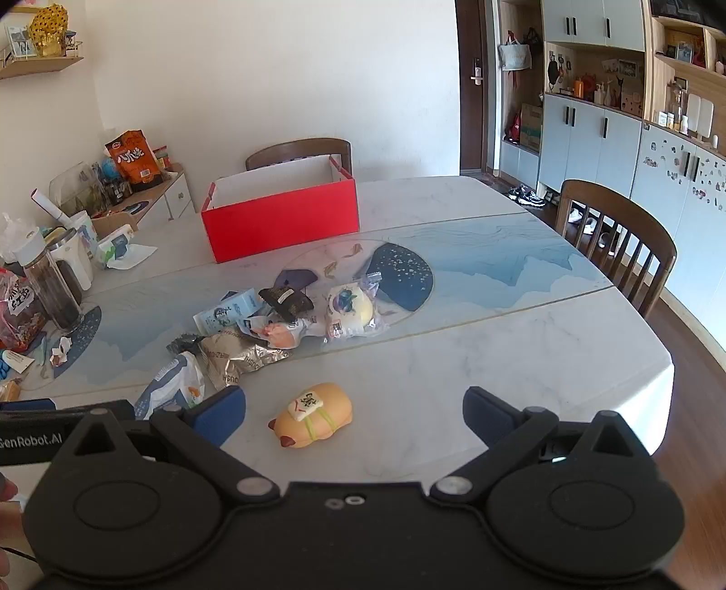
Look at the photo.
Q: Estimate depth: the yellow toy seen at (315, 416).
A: Approximately 0.28 metres.
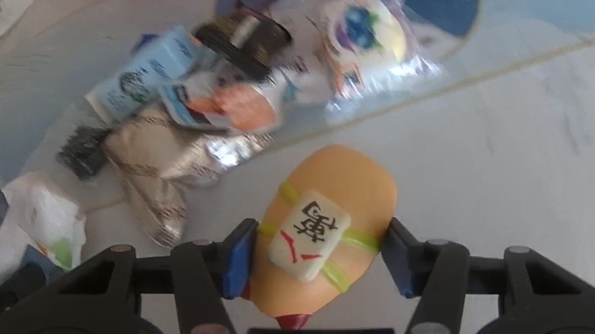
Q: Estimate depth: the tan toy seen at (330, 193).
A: Approximately 0.12 metres.
